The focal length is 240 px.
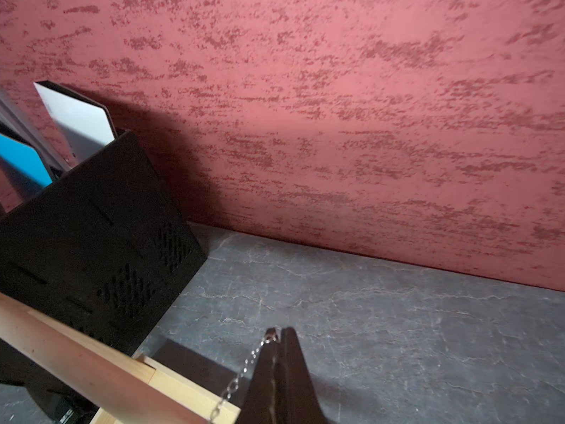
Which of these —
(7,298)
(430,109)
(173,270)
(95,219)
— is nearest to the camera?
(7,298)

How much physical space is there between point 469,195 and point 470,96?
0.126 m

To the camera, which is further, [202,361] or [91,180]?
[202,361]

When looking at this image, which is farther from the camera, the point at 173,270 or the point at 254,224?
the point at 254,224

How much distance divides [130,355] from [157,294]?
0.306 feet

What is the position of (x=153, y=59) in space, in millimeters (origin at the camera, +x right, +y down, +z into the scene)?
(-170, -189, 308)

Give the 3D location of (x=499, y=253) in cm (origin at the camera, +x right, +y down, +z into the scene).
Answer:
(32.3, 5.8, 35.9)

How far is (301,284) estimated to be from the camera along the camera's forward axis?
42.7 cm

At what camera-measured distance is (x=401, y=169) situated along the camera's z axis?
310mm

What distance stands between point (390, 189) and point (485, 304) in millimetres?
229

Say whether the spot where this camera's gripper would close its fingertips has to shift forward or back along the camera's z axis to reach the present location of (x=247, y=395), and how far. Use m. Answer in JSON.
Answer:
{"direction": "back", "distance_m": 0.031}

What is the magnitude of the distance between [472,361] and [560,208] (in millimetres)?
209

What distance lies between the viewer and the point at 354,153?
314 mm

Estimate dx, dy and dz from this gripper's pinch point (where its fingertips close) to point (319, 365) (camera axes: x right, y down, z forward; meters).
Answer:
(0.054, 0.156, 0.250)

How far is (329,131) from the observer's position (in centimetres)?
30.3

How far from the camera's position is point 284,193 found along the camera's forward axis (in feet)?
1.347

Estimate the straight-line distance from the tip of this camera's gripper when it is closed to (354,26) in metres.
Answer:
0.252

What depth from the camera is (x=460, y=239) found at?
0.361m

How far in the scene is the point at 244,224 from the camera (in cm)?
52.3

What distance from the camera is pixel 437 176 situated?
301 mm

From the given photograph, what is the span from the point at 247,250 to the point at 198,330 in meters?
0.159

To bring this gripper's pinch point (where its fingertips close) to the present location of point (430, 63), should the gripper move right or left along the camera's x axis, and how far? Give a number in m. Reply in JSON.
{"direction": "right", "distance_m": 0.139}

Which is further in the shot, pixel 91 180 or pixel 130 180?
pixel 130 180

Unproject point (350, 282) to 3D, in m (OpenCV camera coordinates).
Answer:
(0.119, 0.113, 0.419)

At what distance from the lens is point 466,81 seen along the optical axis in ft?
0.731

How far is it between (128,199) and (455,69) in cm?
38.7

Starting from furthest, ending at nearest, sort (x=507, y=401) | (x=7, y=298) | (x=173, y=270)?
(x=173, y=270), (x=507, y=401), (x=7, y=298)
